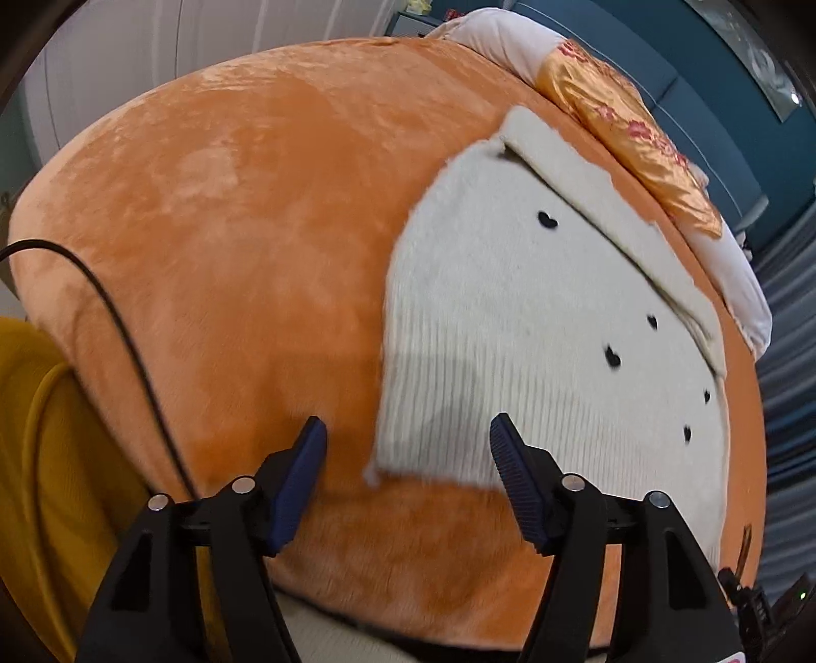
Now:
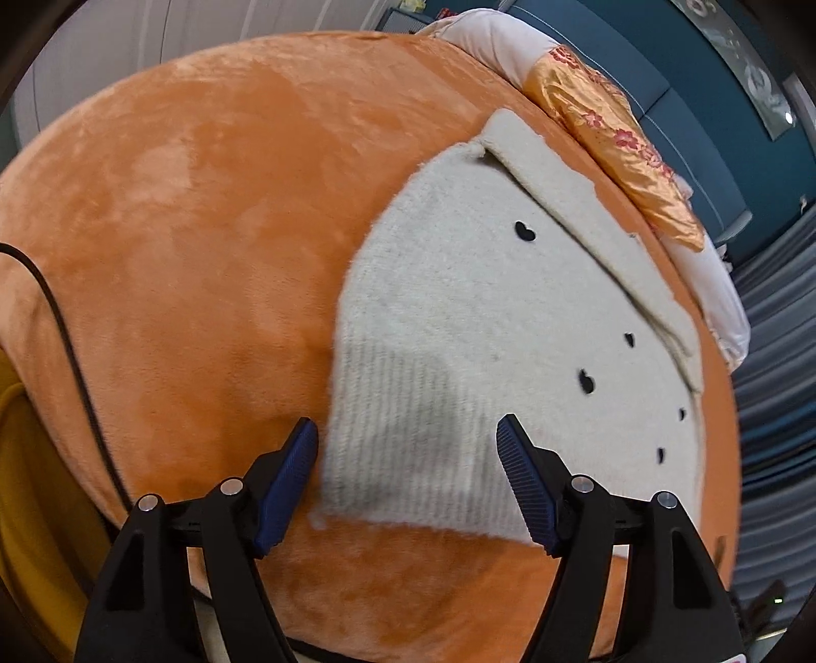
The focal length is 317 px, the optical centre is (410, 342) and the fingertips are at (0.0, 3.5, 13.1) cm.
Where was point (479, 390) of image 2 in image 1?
[514, 359]
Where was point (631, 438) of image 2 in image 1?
[658, 415]
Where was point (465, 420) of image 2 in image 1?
[504, 386]
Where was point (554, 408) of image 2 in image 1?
[583, 380]
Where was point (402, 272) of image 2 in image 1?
[440, 254]
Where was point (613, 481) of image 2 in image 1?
[643, 455]
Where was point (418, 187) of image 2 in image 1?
[447, 180]
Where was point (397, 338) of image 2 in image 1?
[439, 310]
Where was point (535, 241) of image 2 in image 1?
[557, 229]
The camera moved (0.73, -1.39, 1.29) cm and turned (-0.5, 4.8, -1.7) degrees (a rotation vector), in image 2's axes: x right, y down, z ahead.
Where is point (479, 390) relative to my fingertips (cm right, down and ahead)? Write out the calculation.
Same point in image 1: (514, 359)
Lens distortion: small
Corrected for the turn = (514, 359) rotated by (0.5, -4.8, 1.7) degrees = (485, 358)
Shift in y = 358 - 390 = -32 px
Pixels from centre = 358 - 342 = 16 px
Depth = (focal length × move down - pixels from centre × move ahead) / shift = (317 × (-1.39) - 16 × 1.29) / (-32) = (-440.63 - 20.64) / (-32) = -461.27 / (-32) = 14.4 cm
Right of the camera = (x - centre x) × depth / focal length = (479 - 410) × 14.4 / 317 = 3.1 cm
Down from the camera = (y - centre y) × depth / focal length = (390 - 342) × 14.4 / 317 = 2.2 cm
From the fingertips = (right, down, depth) - fingertips = (3.1, 2.2, 14.4) - (0.0, 3.5, 13.1) = (3.1, -1.3, 1.3) cm
Between the fingers? no
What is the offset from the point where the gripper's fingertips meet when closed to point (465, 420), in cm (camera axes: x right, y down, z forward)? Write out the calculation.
Same point in image 1: (504, 386)
Lens distortion: small
Corrected for the turn = (504, 386) rotated by (0.5, -4.8, 1.7) degrees = (474, 385)
Shift in y = 385 - 420 = -35 px
Pixels from centre = 385 - 342 = 43 px
Depth = (focal length × move down - pixels from centre × move ahead) / shift = (317 × (-1.39) - 43 × 1.29) / (-35) = (-440.63 - 55.47) / (-35) = -496.1 / (-35) = 14.2 cm
Right of the camera ≈ 2.6 cm
Down from the camera ≈ 3.6 cm
From the fingertips = (right, down, depth) - fingertips = (2.6, 3.6, 14.2) - (0.0, 3.5, 13.1) = (2.6, 0.1, 1.1) cm
Between the fingers? maybe
